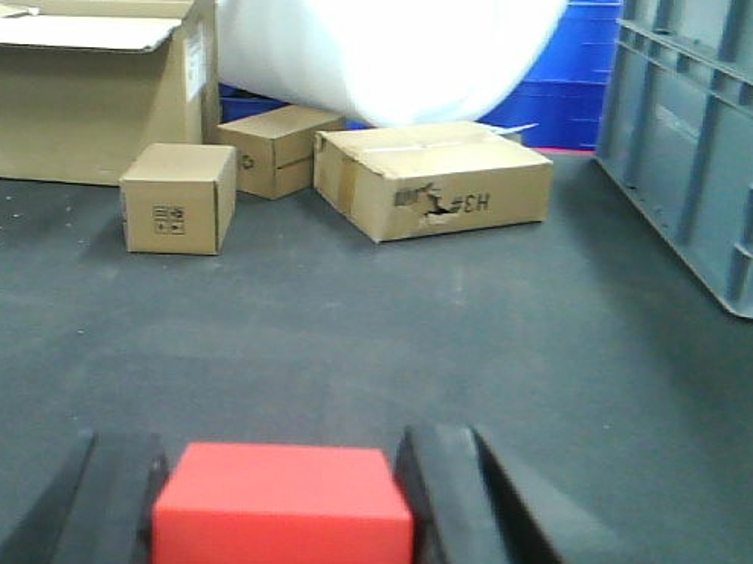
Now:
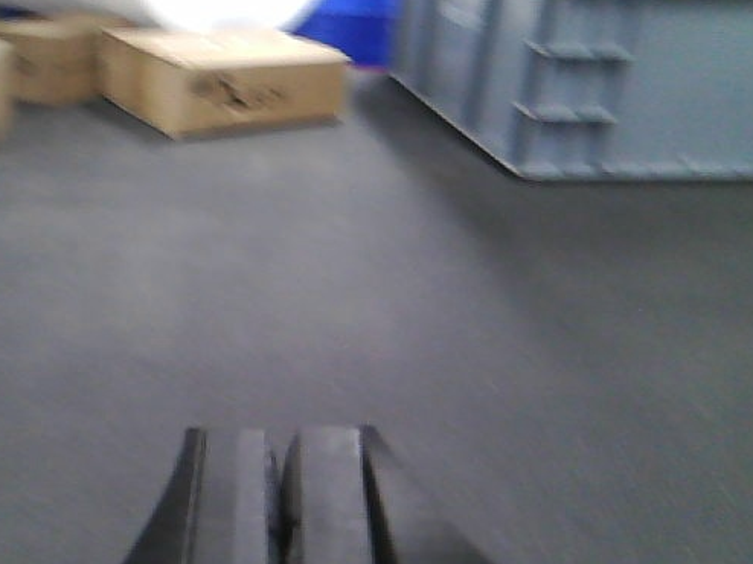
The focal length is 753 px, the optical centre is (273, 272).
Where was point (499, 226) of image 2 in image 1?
[706, 377]
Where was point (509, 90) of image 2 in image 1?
[727, 223]
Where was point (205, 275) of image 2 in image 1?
[407, 415]
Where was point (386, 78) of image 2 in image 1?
[592, 163]
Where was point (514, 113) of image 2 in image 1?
[733, 253]
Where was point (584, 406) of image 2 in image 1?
out of view
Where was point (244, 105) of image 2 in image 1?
[448, 213]
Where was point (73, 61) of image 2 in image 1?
[290, 159]
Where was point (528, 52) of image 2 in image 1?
[747, 190]
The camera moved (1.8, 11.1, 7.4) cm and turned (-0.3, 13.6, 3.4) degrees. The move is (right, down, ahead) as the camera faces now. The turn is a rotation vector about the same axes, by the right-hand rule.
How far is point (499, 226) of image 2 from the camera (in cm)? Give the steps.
In image 1: (706, 377)
Lens distortion: small
Corrected for the turn = (706, 377) rotated by (0.3, -13.6, -3.4) degrees = (498, 345)
Disparity in y = 345 - 226 = 119 px
Pixels from centre = 345 - 272 = 73 px
Depth = (focal length · move down - pixels from centre · move ahead) / disparity = (753 · 11.1 - 73 · 7.4) / 119 = (8358.3 - 540.2) / 119 = 7818.1 / 119 = 65.7 cm
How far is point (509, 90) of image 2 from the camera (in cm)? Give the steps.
In image 1: (727, 223)
Lens distortion: small
Corrected for the turn = (727, 223) rotated by (0.3, -13.6, -3.4) degrees = (507, 205)
Disparity in y = 205 - 90 = 115 px
Pixels from centre = 205 - 272 = -67 px
Depth = (focal length · move down - pixels from centre · move ahead) / disparity = (753 · 11.1 - (-67) · 7.4) / 115 = (8358.3 - (-495.8)) / 115 = 8854.1 / 115 = 77.0 cm
